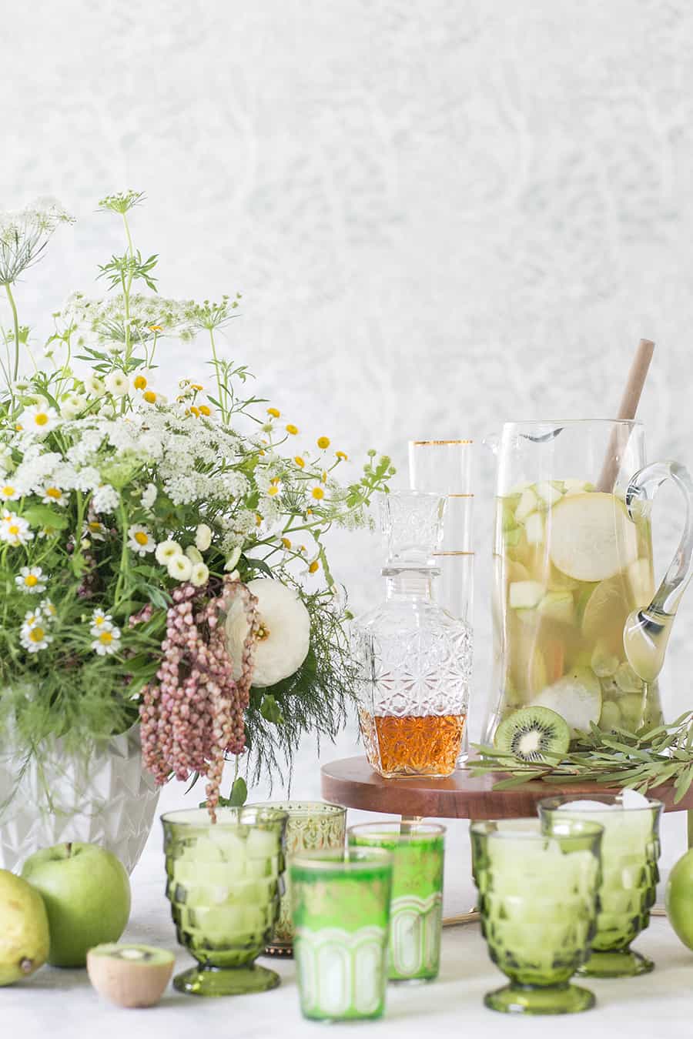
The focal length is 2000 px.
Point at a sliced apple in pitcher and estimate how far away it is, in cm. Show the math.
Location: (591, 536)
Opposite edges: (562, 498), (618, 572)
Apparent span = sqrt((618 - 562)^2 + (572 - 498)^2) = 93 px
Actual span ≈ 7.0 cm
Distance = focal length * actual span / apparent span = 2000 * 7.0 / 93 = 150.5 cm
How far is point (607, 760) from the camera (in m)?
1.47
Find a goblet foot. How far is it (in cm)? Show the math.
Location: (539, 1000)
Opposite edges: (484, 1000), (594, 999)
Apparent span = sqrt((594 - 484)^2 + (1000 - 999)^2) = 110 px
Actual span ≈ 6.8 cm
Distance = focal length * actual span / apparent span = 2000 * 6.8 / 110 = 123.6 cm
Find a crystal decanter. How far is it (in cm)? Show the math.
Location: (412, 653)
Opposite edges: (412, 490), (413, 775)
Apparent span = sqrt((413 - 412)^2 + (775 - 490)^2) = 285 px
Actual span ≈ 21.5 cm
Distance = focal length * actual span / apparent span = 2000 * 21.5 / 285 = 150.9 cm
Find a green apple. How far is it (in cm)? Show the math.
Location: (80, 898)
Opposite edges: (71, 843), (85, 964)
Apparent span = sqrt((85 - 71)^2 + (964 - 843)^2) = 122 px
Actual span ≈ 8.2 cm
Distance = focal length * actual span / apparent span = 2000 * 8.2 / 122 = 134.4 cm
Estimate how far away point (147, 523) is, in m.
1.40
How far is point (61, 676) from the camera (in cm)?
137.7
